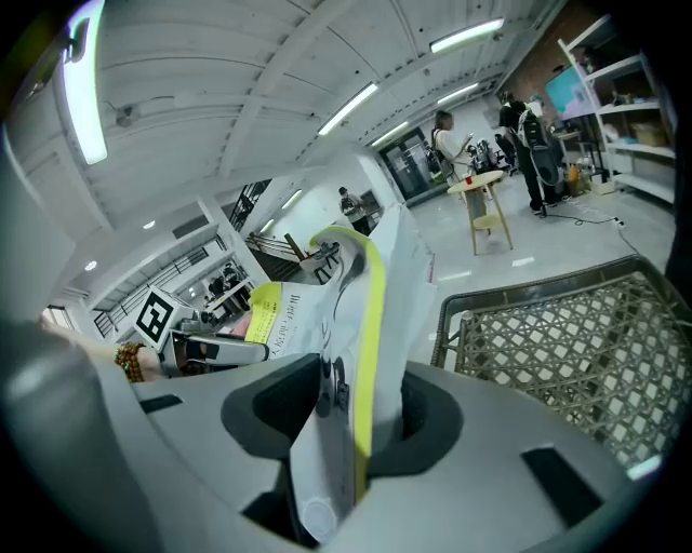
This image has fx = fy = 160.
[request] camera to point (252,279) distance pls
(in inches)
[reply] 93.7 inches or so.
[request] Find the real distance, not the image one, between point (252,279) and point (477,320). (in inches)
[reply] Roughly 106.5 inches in a straight line.
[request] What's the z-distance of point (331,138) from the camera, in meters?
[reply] Maybe 3.371 meters.
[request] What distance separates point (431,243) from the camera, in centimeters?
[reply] Roughly 229.4 centimeters from the viewpoint.
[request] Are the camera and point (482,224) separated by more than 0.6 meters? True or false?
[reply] True
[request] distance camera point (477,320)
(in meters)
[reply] It's about 0.318 meters away.
